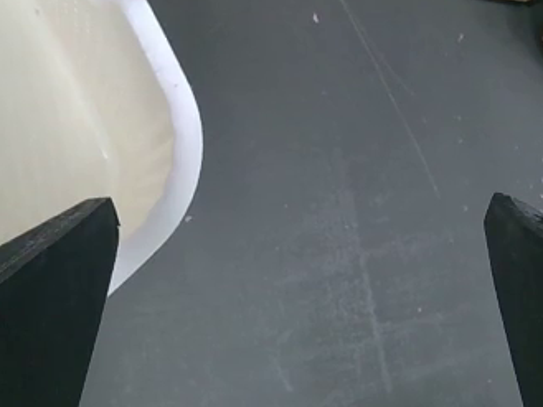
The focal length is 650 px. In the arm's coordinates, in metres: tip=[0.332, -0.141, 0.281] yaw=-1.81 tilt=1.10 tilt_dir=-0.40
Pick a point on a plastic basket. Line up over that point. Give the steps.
Plastic basket: pixel (154, 73)
Spot straight below the gripper: (171, 243)
Gap right in the picture ≈ -0.030 m
Gap up in the picture ≈ 0.049 m
Picture right, in the arm's axes = (cos(yaw), sin(yaw)) = (cos(-1.81), sin(-1.81)) = (-0.237, -0.972)
Picture up, in the arm's axes = (-sin(yaw), cos(yaw)) = (0.972, -0.237)
Move = gap right × picture right + gap up × picture up = -0.030 × (-0.237, -0.972) + 0.049 × (0.972, -0.237) = (0.055, 0.018) m
Target = tip + move = (0.332, -0.141) + (0.055, 0.018) = (0.387, -0.123) m
Length of the move = √(0.055² + 0.018²) = 0.058 m
Lined up before the move (within 0.02 m)? 0.058 ≥ 0.02, so no
